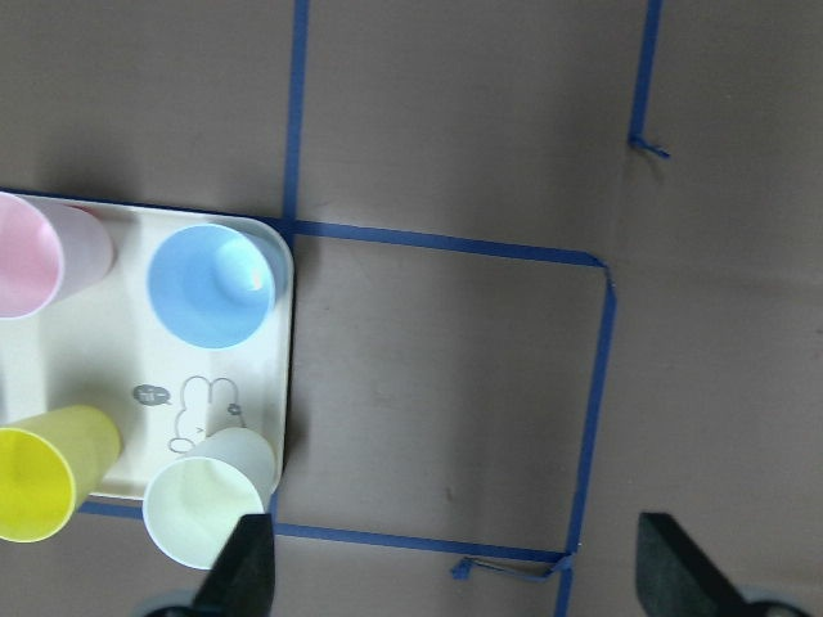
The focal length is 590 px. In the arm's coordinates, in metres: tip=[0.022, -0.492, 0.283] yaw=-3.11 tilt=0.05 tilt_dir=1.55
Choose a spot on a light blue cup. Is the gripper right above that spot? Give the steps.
Light blue cup: at (210, 270)
Spot straight below the gripper: (432, 326)
Error right in the image ≈ -0.159 m
Error up in the image ≈ 0.044 m
Image right, in the arm's axes = (cos(yaw), sin(yaw)) = (cos(-3.11), sin(-3.11)) = (-1.000, -0.032)
Image up, in the arm's axes = (-sin(yaw), cos(yaw)) = (0.032, -1.000)
Move = error right × image right + error up × image up = -0.159 × (-1.000, -0.032) + 0.044 × (0.032, -1.000) = (0.160, -0.039) m
Goal = tip + move = (0.022, -0.492) + (0.160, -0.039) = (0.182, -0.531) m
Length of the move = √(0.160² + (-0.039)²) = 0.165 m
Lined up (within 0.02 m)? 0.165 ≥ 0.02, so no
